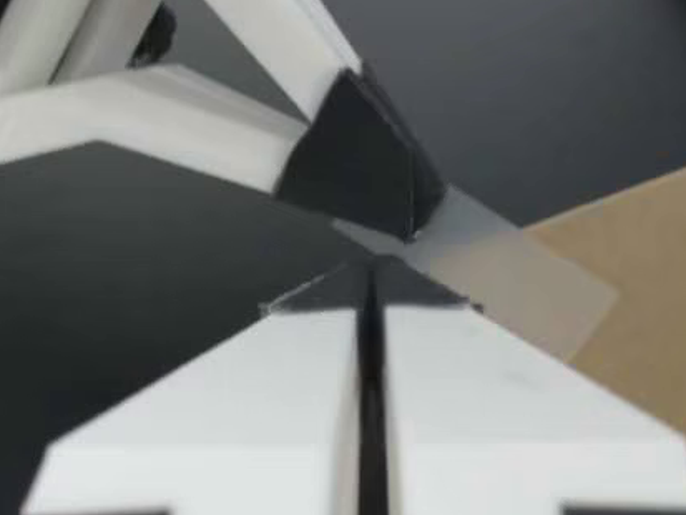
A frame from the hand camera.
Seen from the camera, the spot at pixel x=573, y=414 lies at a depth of 0.07 m.
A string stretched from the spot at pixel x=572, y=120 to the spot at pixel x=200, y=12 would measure 0.14 m.
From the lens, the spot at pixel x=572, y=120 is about 0.38 m away.
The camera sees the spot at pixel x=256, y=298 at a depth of 0.34 m.
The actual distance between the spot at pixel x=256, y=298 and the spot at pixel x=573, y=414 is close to 0.27 m.
